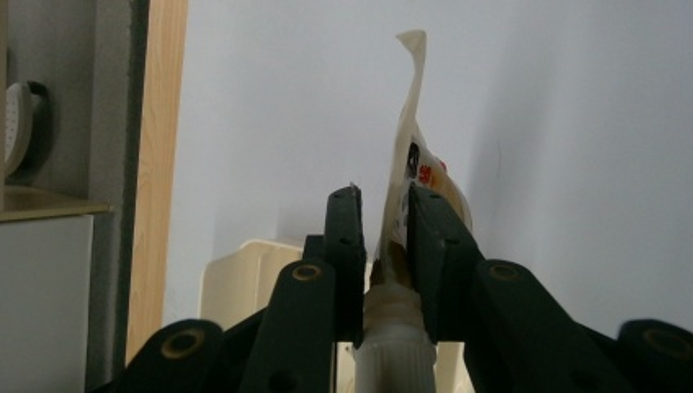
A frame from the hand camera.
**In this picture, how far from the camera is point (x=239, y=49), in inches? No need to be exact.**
Point (x=239, y=49) sits about 15 in away.

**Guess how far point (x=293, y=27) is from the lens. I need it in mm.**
Approximately 348 mm.

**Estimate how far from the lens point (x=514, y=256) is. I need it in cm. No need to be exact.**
Roughly 29 cm.

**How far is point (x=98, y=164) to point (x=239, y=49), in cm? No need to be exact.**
About 126 cm.

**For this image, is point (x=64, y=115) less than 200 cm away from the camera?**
yes

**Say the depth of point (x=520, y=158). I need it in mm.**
That's 280 mm.

